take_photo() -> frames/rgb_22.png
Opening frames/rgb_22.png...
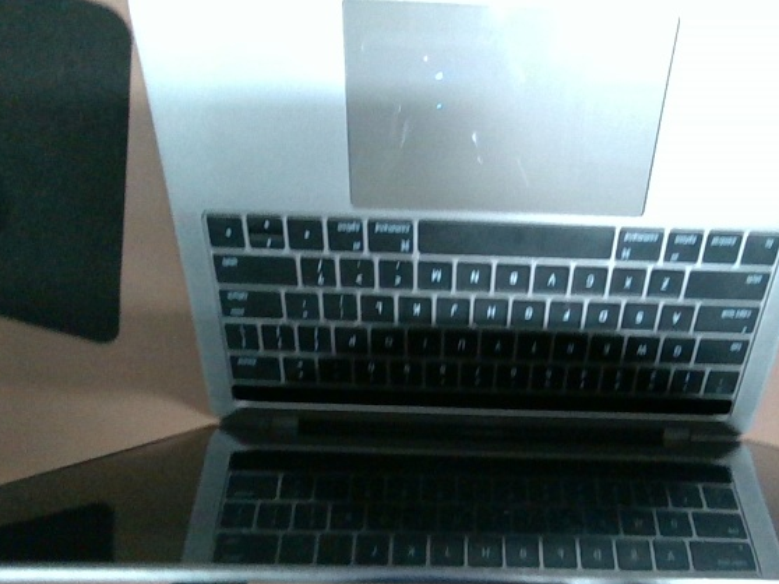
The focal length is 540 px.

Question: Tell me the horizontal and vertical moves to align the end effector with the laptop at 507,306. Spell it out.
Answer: Right four centimetres, up seven centimetres

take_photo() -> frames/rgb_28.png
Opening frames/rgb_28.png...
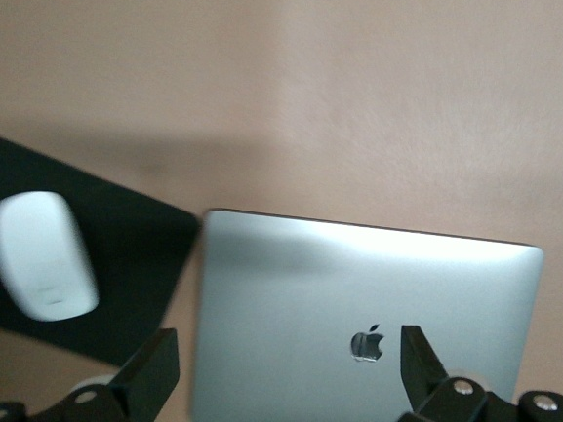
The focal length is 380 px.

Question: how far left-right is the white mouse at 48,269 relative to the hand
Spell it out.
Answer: Left twenty-one centimetres

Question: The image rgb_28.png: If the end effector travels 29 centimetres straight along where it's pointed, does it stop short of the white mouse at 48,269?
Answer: No

